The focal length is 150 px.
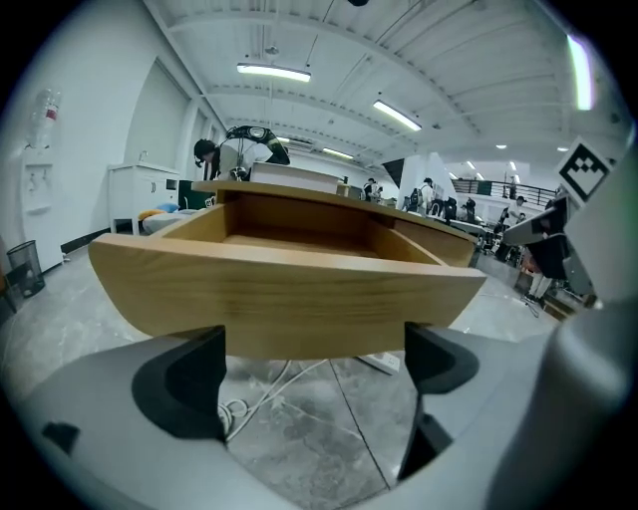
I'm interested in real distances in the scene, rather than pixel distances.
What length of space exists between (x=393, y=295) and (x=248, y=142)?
1.692 metres

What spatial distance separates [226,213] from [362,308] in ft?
0.908

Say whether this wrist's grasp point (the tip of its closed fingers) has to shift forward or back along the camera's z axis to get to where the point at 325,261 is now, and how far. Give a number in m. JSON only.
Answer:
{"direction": "back", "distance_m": 0.027}

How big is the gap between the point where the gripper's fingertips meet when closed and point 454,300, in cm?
13.0

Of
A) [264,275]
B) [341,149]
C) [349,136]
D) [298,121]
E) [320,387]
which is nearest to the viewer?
[264,275]

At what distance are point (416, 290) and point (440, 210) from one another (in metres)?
4.352

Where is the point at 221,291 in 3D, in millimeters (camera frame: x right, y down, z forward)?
(-56, 22, 78)

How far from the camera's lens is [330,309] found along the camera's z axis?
3.73 inches

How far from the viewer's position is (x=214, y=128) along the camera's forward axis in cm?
314.4

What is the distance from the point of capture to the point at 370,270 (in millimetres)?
84

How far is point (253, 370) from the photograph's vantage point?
32.9 centimetres

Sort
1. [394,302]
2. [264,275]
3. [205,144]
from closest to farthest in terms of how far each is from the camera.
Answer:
1. [264,275]
2. [394,302]
3. [205,144]

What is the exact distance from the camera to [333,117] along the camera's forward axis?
10.128 feet

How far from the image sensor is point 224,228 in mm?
253

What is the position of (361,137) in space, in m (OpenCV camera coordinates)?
(1.350, -3.656, 3.940)

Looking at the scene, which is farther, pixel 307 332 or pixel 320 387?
pixel 320 387

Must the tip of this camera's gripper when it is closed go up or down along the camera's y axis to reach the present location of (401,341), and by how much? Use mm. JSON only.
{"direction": "down", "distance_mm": 41}

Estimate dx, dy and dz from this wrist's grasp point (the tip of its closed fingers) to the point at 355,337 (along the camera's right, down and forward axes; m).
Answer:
(0.024, 0.017, 0.007)

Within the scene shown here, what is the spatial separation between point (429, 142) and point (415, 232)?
4.949 m

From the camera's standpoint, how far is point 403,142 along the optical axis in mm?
3341

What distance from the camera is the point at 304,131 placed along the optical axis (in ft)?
13.320

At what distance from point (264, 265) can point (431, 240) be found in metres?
0.423

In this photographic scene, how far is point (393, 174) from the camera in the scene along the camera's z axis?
5243 millimetres

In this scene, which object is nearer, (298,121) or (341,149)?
(298,121)

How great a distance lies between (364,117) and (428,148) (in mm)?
1992

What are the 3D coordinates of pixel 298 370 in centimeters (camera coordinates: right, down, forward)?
(-5.5, 32.4, 35.8)

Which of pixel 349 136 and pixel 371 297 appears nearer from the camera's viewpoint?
pixel 371 297
